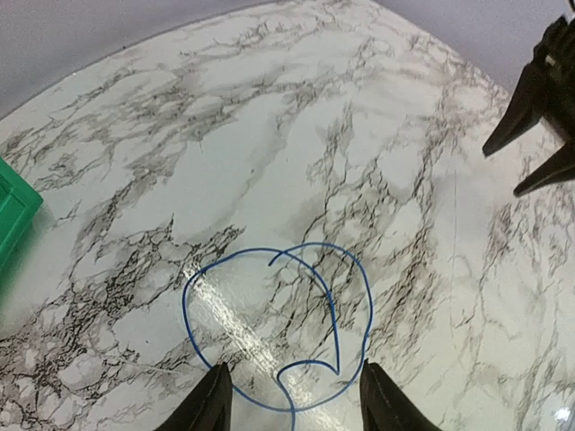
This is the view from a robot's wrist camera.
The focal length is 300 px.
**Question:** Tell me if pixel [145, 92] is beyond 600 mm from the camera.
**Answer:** No.

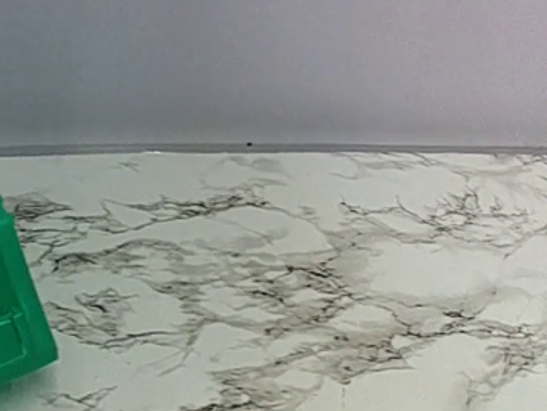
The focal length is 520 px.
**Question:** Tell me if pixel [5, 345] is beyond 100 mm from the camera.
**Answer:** Yes.

